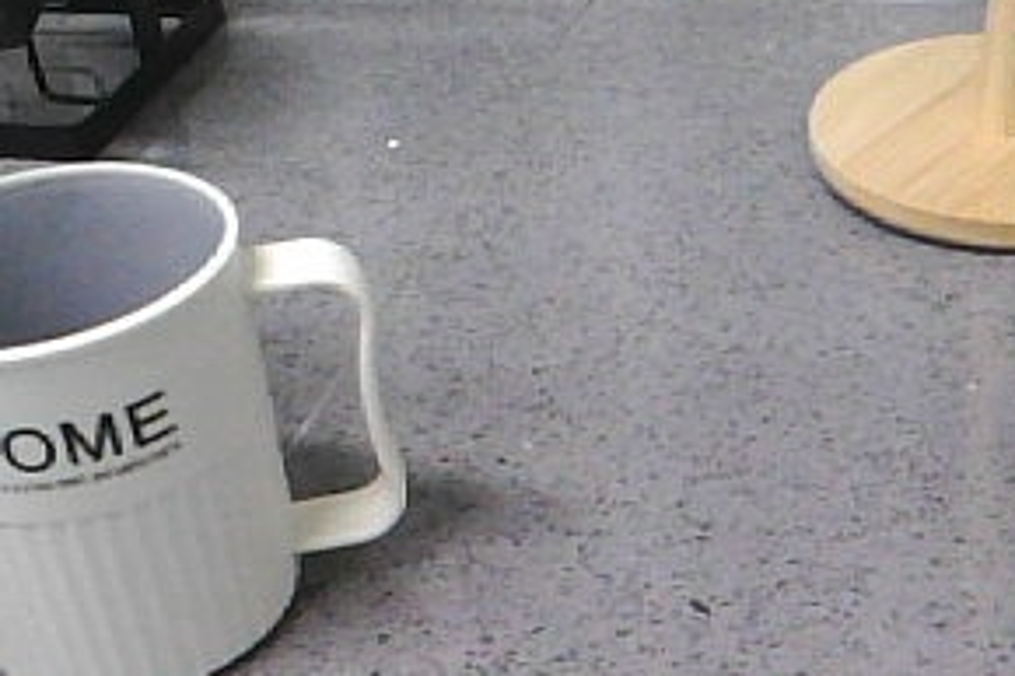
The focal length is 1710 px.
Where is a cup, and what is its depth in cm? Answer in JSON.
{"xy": [113, 422], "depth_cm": 33.9}
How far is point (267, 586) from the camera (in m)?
0.392
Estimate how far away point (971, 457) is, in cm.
43.5
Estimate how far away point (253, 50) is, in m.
0.689
